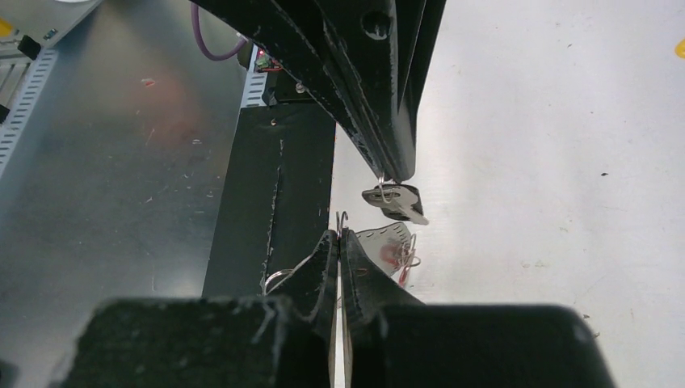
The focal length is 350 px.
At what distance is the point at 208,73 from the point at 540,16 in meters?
0.438

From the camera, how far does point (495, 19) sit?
437mm

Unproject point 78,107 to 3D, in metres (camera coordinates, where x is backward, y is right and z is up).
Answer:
(-0.496, -0.380, 0.129)

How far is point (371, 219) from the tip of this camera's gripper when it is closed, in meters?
0.216

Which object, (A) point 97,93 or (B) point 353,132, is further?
(A) point 97,93

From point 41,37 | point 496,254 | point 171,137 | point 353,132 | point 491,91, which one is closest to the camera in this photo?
point 353,132

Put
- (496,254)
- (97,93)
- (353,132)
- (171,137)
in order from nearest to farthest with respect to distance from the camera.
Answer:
(353,132) < (496,254) < (171,137) < (97,93)

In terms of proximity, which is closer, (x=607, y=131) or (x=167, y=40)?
(x=607, y=131)

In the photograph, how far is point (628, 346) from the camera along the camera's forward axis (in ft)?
0.944

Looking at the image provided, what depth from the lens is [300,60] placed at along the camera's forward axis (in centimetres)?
10.5

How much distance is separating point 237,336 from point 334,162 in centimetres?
36.9

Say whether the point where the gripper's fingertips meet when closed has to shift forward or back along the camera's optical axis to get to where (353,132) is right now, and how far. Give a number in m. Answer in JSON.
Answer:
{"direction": "back", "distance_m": 0.019}

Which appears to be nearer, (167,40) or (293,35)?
(293,35)

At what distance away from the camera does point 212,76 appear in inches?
18.82

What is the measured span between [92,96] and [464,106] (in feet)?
1.689

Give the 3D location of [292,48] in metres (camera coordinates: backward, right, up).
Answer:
(-0.101, -0.015, 0.043)

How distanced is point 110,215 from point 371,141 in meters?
0.408

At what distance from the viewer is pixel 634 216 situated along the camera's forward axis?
1.067ft

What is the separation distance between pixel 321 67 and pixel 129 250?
1.268 feet

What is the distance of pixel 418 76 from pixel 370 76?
46 mm

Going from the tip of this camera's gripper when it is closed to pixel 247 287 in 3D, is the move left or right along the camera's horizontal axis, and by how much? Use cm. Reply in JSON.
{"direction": "left", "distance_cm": 9.7}

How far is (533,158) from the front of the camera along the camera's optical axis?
36.1 cm

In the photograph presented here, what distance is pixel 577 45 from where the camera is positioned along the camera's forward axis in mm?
404

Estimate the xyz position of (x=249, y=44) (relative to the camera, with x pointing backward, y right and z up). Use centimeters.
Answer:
(-48.9, -13.2, 21.4)

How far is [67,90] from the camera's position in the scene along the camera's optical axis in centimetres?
51.3

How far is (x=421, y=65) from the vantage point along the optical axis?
14.1 cm

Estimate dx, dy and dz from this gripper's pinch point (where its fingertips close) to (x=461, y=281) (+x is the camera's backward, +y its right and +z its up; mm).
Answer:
(-178, 113, -62)
